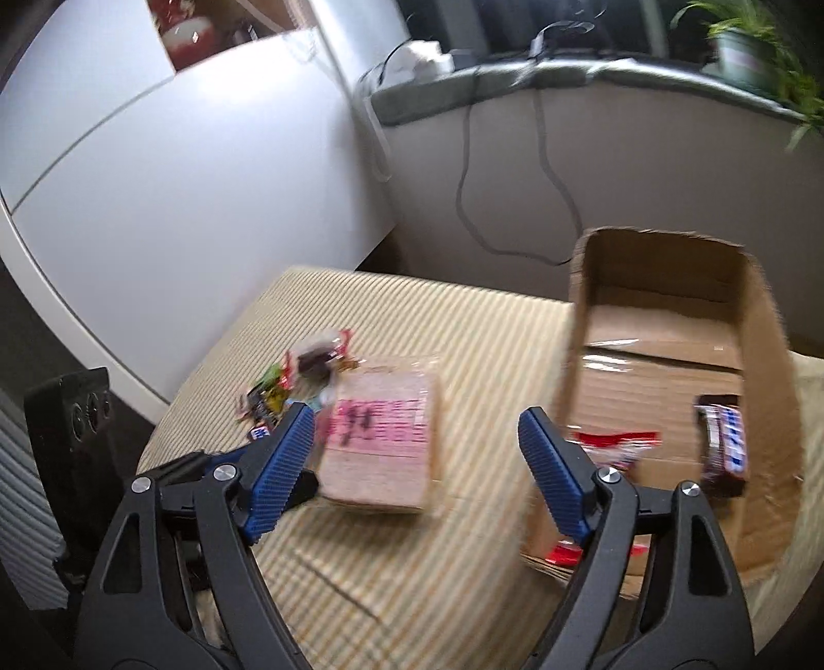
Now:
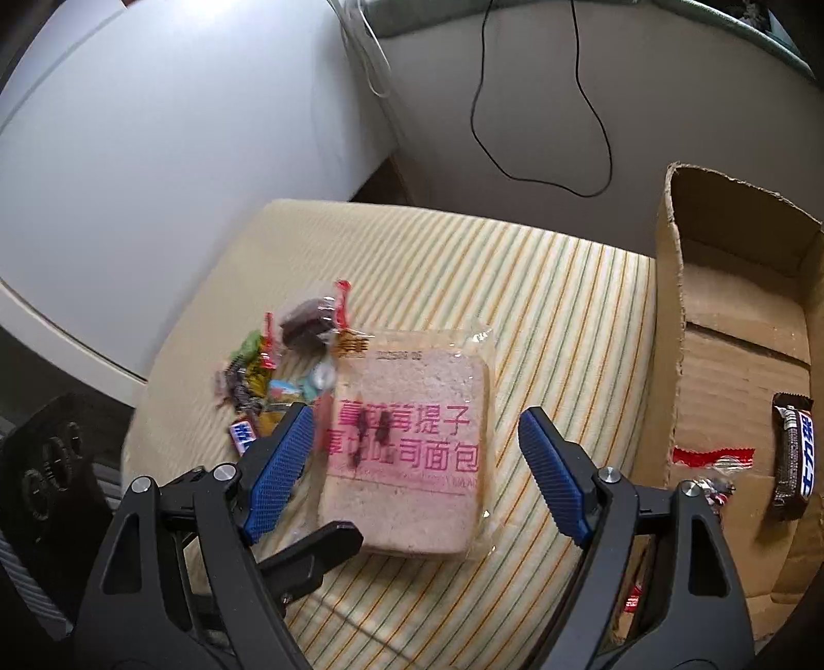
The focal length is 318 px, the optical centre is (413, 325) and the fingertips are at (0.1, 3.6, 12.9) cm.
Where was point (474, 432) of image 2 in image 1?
[425, 416]
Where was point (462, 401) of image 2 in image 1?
[417, 397]
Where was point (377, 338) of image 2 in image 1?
[366, 361]
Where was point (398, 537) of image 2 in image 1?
[371, 494]
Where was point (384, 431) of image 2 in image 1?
[366, 418]
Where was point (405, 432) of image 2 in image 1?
[380, 418]
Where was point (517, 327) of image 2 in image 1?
[469, 360]
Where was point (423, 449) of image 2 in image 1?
[391, 428]
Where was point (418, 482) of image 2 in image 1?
[387, 450]
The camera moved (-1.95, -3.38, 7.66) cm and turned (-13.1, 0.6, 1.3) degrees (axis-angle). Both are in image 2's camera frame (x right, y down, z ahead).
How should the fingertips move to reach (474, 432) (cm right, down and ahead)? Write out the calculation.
Same point in image 1: (425, 416)
Lens distortion: small
Without the rotation = (425, 416) rotated by (13.1, -0.6, -1.3) degrees = (422, 341)
Shift in y = 341 - 432 = -91 px
Pixels from centre = 341 - 325 = 16 px
Depth = (focal length * move down - pixels from centre * move ahead) / shift = (318 * (-3.38) - 16 * 7.66) / (-91) = (-1074.84 - 122.56) / (-91) = -1197.4 / (-91) = 13.2 cm
Right of the camera ≈ 2.6 cm
Down from the camera ≈ 4.7 cm
Offset = (right, down, depth) - fingertips = (2.6, 4.7, 13.2) - (0.1, 3.6, 12.9) = (2.5, 1.1, 0.3) cm
Between the fingers? maybe
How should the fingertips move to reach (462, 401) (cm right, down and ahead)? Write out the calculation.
Same point in image 1: (417, 397)
Lens distortion: small
Without the rotation = (417, 397) rotated by (13.1, -0.6, -1.3) degrees = (414, 323)
Shift in y = 323 - 401 = -78 px
Pixels from centre = 323 - 325 = -2 px
Depth = (focal length * move down - pixels from centre * move ahead) / shift = (318 * (-3.38) - (-2) * 7.66) / (-78) = (-1074.84 - (-15.32)) / (-78) = -1059.52 / (-78) = 13.6 cm
Right of the camera = (x - centre x) * depth / focal length = (462 - 413) * 13.6 / 318 = 2.1 cm
Down from the camera = (y - centre y) * depth / focal length = (401 - 325) * 13.6 / 318 = 3.3 cm
Offset = (right, down, depth) - fingertips = (2.1, 3.3, 13.6) - (0.1, 3.6, 12.9) = (2.0, -0.3, 0.7) cm
Between the fingers? maybe
